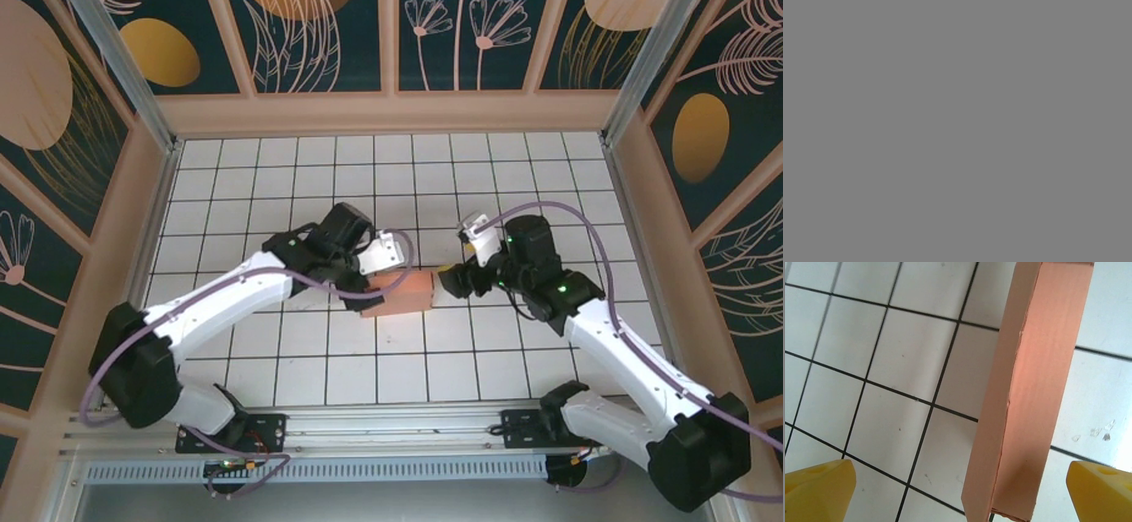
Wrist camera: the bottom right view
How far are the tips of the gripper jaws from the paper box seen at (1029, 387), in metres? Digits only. 0.058
